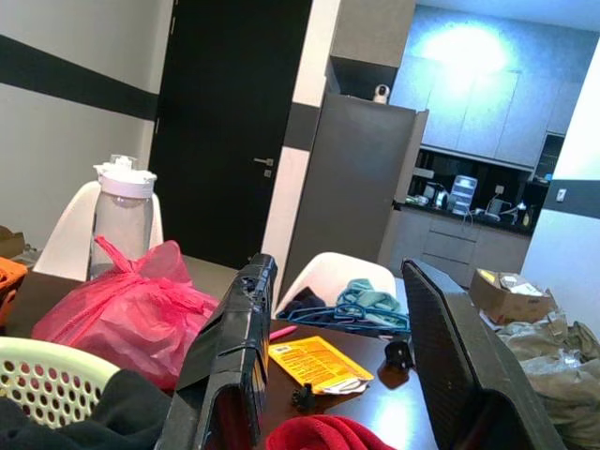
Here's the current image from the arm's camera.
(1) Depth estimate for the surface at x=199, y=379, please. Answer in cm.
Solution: 6.6
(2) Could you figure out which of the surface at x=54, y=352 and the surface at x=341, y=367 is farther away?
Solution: surface at x=341, y=367
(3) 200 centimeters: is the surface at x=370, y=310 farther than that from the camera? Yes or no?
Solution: No
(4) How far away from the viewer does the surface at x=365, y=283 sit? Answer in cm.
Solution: 98.9
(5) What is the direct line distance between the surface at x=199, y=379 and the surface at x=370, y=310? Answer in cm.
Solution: 86.5
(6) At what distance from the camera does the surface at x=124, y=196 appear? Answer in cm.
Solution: 48.3
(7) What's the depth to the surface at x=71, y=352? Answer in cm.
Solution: 31.2
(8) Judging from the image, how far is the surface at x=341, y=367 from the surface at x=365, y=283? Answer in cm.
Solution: 46.3
